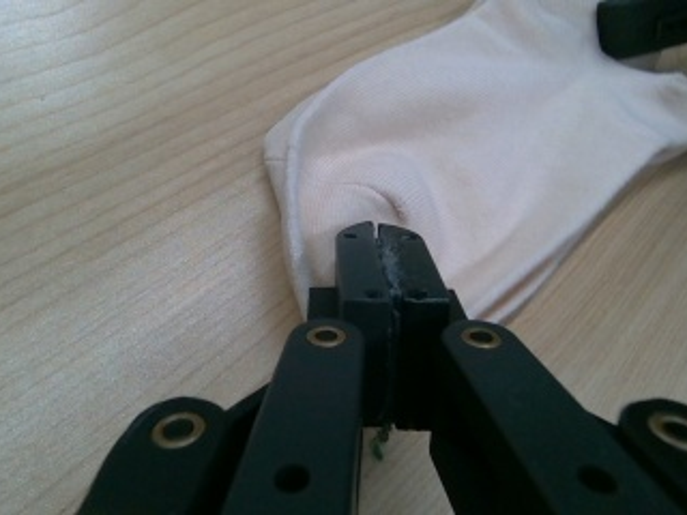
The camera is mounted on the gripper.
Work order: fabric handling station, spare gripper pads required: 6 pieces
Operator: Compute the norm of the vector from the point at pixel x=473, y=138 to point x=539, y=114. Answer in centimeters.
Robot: 3.7cm
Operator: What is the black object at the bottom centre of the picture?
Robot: A robotic gripper
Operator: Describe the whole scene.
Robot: A black gripper with its jaws closed together reaches in from the bottom of the view, over a pale pinkish piece of fabric. The fabric lies on a light wood-grain surface, and part of another black object shows at the top right.
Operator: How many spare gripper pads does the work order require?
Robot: The work order requires 6 pieces.
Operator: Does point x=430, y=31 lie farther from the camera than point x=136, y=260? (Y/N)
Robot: Y
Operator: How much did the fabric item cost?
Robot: The photo can't show what it cost.
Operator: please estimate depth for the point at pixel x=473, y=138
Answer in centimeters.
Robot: 14.2cm
